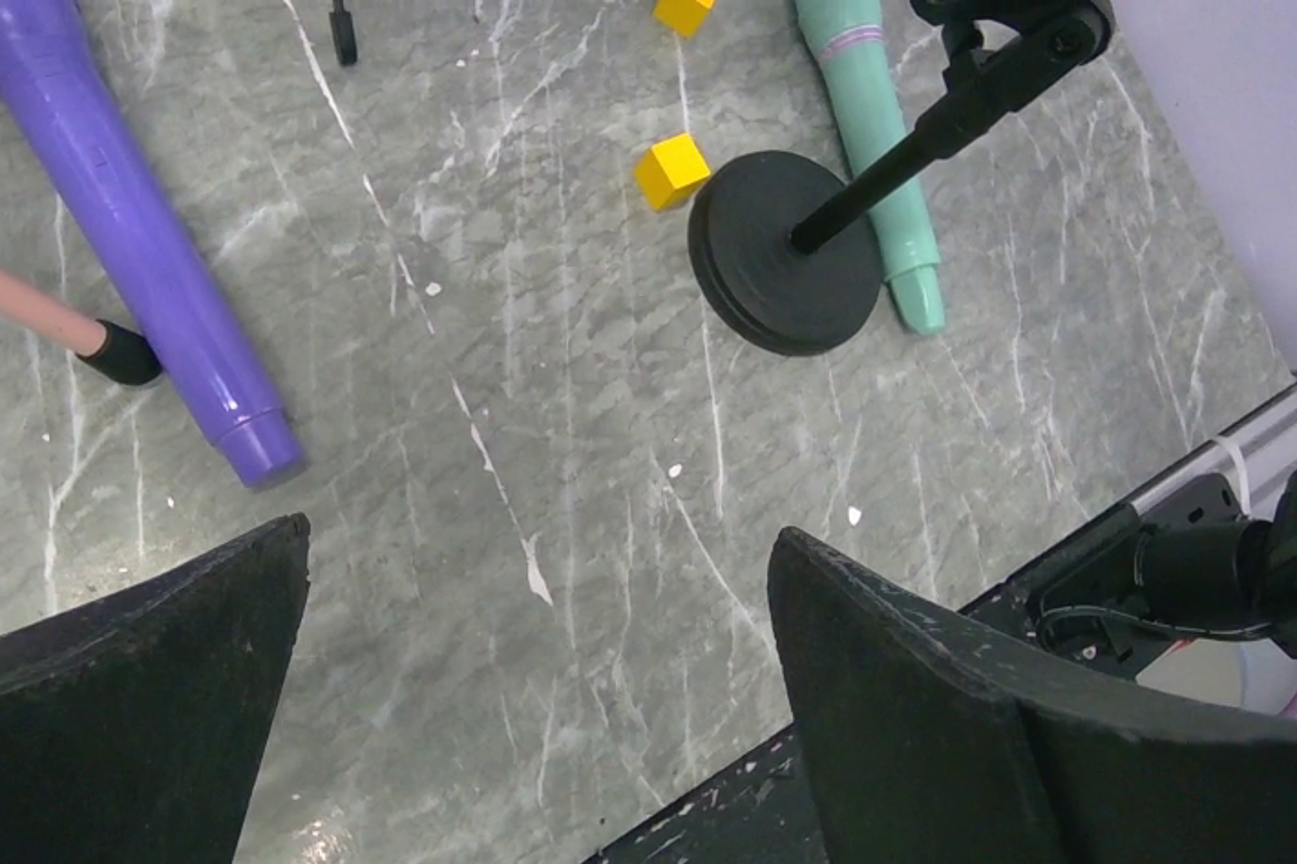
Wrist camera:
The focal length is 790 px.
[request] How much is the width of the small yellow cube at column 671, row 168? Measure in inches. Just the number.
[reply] 1.3
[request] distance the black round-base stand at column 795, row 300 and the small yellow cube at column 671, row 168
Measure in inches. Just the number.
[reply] 3.7
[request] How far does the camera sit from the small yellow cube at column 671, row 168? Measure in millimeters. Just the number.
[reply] 389
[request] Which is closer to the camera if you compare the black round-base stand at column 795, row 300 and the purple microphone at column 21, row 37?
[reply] purple microphone
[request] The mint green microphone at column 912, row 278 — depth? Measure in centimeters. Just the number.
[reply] 43.5
